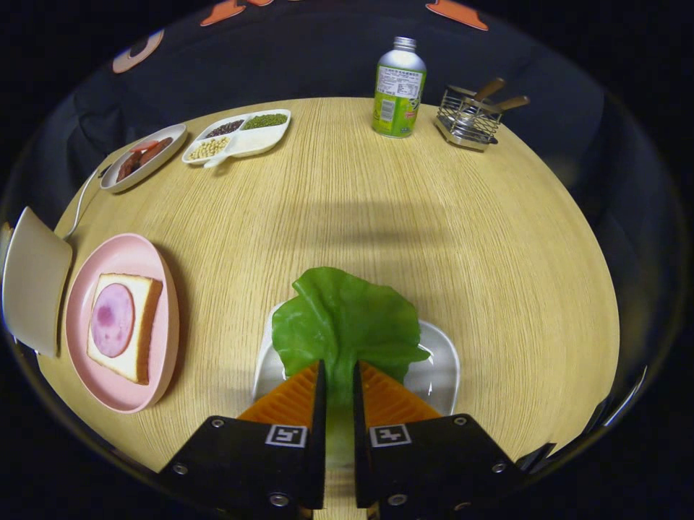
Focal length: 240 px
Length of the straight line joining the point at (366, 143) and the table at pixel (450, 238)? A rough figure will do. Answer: 0.19 m
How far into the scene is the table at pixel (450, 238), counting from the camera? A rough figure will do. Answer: 0.21 m
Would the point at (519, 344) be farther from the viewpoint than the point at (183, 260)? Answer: nope
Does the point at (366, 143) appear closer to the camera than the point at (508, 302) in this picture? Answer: nope
